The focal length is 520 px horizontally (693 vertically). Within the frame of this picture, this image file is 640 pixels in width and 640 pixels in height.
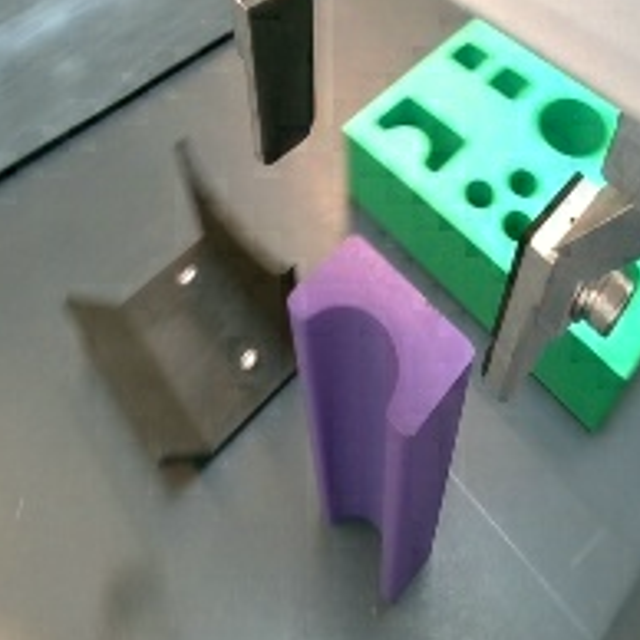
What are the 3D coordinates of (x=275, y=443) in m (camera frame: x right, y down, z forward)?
(-0.028, 0.059, 0.326)

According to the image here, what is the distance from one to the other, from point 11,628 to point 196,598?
0.101 m

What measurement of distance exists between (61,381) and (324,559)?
0.671 ft

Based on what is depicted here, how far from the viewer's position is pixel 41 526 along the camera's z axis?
0.314 m

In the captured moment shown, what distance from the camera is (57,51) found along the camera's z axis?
0.475 m

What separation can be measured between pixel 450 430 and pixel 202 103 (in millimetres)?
388

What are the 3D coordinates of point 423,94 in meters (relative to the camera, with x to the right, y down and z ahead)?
(0.080, -0.130, 0.397)

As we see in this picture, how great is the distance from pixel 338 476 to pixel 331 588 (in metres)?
0.054

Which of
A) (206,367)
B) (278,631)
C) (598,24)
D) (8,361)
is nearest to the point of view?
(598,24)

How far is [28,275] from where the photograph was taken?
16.06 inches

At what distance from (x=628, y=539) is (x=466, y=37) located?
12.29 inches

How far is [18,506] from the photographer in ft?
1.050

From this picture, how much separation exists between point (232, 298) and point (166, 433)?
9.6 cm

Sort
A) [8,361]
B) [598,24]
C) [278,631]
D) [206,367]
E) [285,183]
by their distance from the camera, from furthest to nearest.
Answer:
[285,183] → [8,361] → [206,367] → [278,631] → [598,24]

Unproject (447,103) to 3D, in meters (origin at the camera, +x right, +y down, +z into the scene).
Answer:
(0.097, -0.123, 0.390)

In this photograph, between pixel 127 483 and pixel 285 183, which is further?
pixel 285 183

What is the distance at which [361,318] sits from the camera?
7.22 inches

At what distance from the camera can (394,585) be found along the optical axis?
0.256m

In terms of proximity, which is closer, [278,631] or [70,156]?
[278,631]

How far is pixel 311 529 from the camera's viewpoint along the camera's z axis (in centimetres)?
29.9

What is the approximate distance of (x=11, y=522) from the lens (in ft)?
1.036

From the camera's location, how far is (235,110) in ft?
1.592

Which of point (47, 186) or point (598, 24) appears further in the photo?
point (47, 186)
